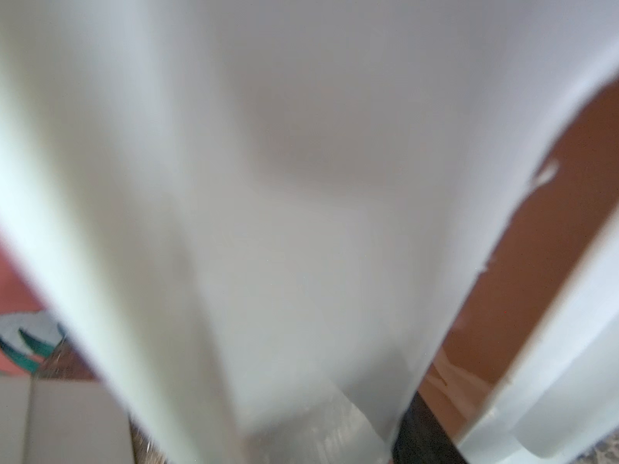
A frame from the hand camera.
[request] Could you estimate how far pixel (x=281, y=430) is from the camera? Use inches.
[reply] 2.9 in
[request] Could you estimate how far pixel (x=618, y=283) is from the camera? Use inches.
[reply] 2.3 in
[request] Could you estimate how far pixel (x=66, y=406) is from the camera? Use inches.
[reply] 11.1 in
